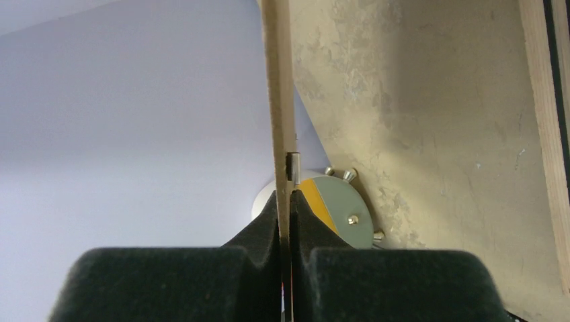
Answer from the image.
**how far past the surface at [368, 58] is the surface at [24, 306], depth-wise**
About 17.9 cm.

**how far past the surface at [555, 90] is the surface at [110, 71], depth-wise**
About 40.1 cm.

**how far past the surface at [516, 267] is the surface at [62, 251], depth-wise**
About 25.4 cm.

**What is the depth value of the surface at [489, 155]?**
About 30.4 cm.

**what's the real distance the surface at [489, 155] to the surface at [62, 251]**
About 76.5 cm.

